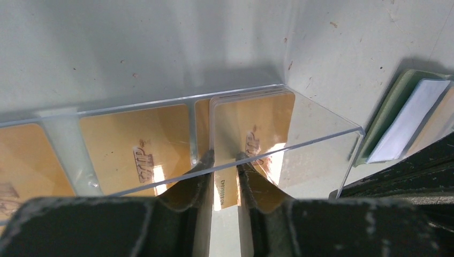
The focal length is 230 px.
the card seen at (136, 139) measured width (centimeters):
5.4
